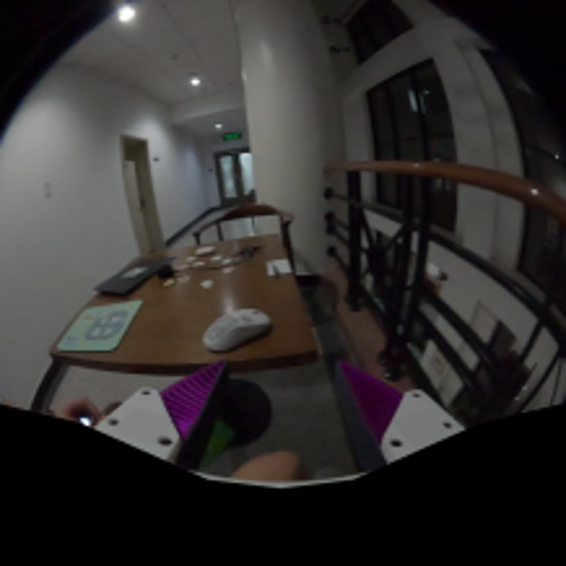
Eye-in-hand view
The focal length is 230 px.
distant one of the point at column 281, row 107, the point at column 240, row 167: The point at column 240, row 167
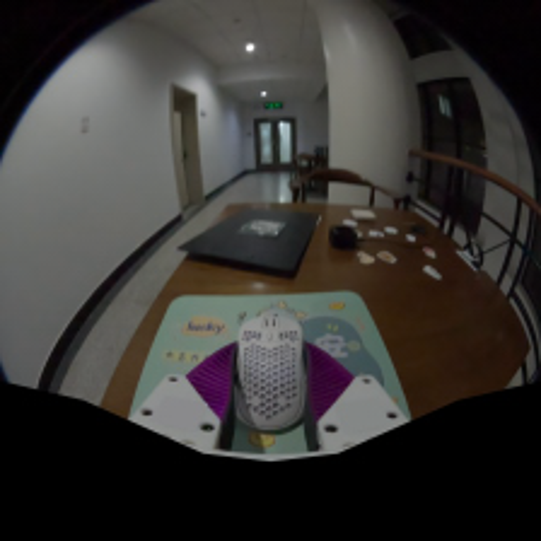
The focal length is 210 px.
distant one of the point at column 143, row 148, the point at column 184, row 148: The point at column 184, row 148
